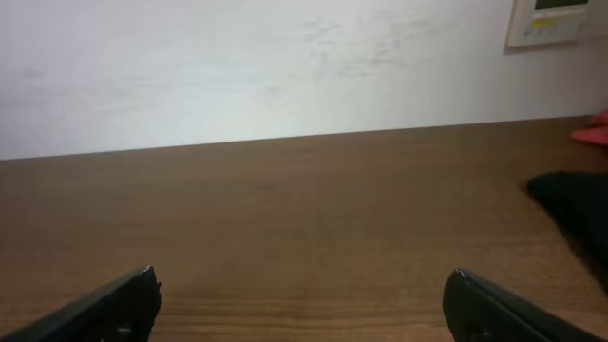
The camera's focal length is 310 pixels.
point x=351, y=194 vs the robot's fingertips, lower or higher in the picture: Higher.
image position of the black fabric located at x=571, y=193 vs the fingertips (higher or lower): Higher.
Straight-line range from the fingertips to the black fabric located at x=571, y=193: 40.0 centimetres.
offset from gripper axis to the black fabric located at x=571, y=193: Right: 30.7 centimetres / down: 9.8 centimetres.
